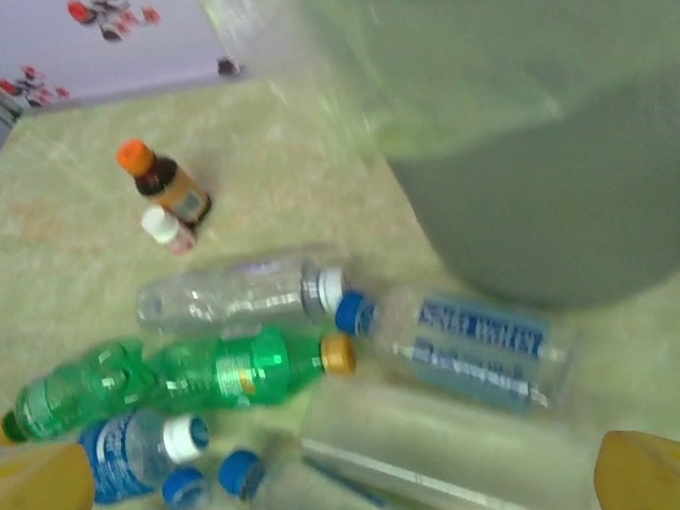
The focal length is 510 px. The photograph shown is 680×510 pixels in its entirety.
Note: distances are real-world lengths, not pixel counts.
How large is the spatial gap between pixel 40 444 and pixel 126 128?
383mm

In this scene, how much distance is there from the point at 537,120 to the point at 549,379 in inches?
7.00

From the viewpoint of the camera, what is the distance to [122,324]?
19.08 inches

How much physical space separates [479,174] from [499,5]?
8.9 centimetres

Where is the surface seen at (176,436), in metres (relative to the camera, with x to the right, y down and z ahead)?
(-0.117, 0.130, 0.357)

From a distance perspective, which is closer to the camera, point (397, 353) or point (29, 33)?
point (397, 353)

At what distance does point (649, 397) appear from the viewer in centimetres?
31.1

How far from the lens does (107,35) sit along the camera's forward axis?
0.622 metres

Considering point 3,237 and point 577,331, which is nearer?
point 577,331

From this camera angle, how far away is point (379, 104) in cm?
17.8

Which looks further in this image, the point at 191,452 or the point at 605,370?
the point at 191,452

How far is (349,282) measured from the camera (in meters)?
0.384

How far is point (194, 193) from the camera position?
487 mm

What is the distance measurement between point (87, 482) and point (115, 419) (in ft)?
1.021

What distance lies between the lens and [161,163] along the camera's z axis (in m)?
0.457

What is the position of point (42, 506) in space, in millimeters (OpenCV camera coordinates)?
(-48, 40, 79)

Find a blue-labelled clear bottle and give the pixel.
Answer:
(466, 342)

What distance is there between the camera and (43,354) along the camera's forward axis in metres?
0.502
